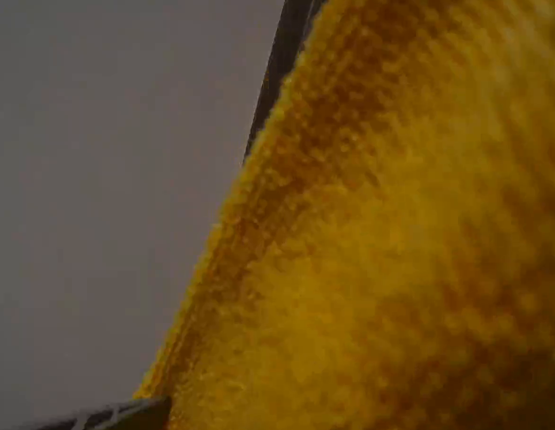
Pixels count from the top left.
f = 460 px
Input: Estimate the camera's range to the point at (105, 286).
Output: approx. 15.9 inches
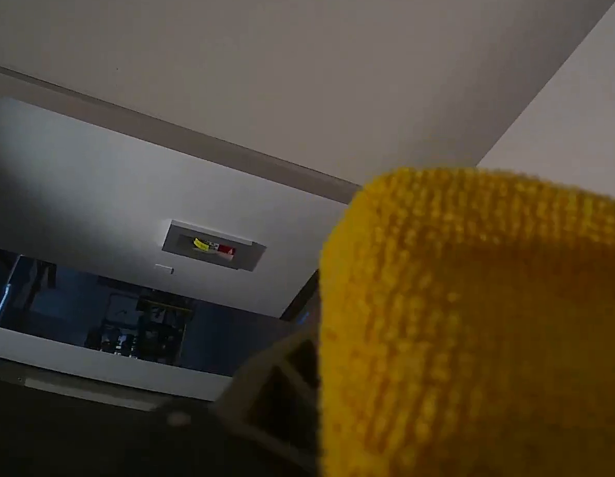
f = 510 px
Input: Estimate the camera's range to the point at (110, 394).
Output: approx. 49.5 inches
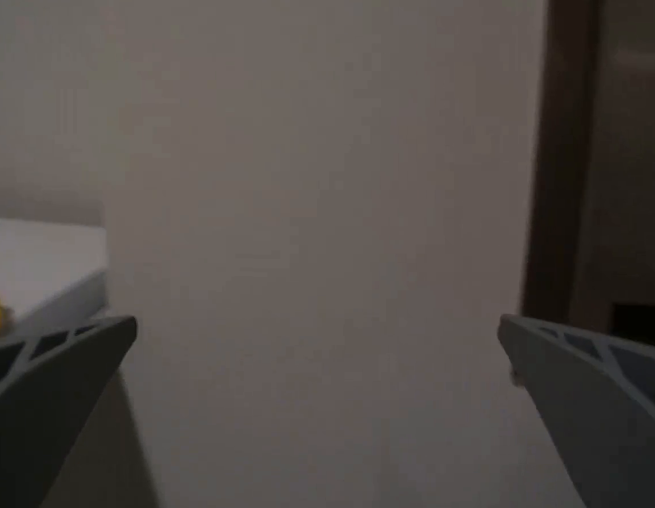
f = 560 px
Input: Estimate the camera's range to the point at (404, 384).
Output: approx. 14.6 inches
